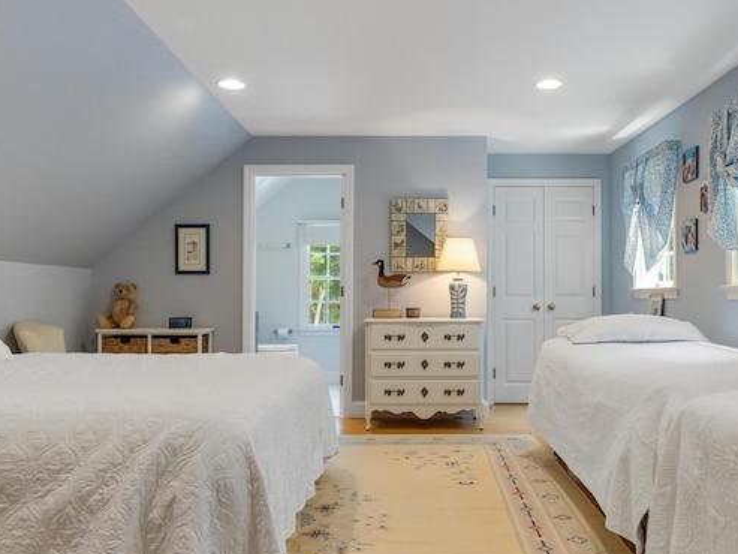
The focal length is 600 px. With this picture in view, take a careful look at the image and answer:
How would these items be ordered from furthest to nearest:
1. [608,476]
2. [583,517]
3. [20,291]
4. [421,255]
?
1. [421,255]
2. [20,291]
3. [583,517]
4. [608,476]

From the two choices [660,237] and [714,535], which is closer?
[714,535]

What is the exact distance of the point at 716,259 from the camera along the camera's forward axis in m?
3.47

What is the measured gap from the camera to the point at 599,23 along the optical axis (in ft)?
8.90

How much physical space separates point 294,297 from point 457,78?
158 inches

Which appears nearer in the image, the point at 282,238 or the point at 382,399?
the point at 382,399

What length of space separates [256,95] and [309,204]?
319 cm

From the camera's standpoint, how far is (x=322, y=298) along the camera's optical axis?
23.1ft

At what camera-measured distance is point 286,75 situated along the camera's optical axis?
3.48 metres

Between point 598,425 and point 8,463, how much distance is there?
6.89 ft

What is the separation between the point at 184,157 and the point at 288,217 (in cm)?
267

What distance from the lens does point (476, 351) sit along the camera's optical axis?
14.5ft

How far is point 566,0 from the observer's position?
2.51 meters

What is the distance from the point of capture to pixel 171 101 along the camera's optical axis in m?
3.59

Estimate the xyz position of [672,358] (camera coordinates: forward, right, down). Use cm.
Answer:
(261, 136, 37)

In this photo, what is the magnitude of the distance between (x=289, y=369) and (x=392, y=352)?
6.06 feet

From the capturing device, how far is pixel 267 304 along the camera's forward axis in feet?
23.0

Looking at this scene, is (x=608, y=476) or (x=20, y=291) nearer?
(x=608, y=476)

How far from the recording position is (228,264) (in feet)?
16.1

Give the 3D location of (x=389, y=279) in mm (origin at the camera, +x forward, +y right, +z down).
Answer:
(4713, 169, 18)

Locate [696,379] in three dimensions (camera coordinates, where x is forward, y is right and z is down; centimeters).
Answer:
(204, 115, 36)

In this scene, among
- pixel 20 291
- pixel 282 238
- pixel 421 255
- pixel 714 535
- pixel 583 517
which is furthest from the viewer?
pixel 282 238

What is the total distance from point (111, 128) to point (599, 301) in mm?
4171
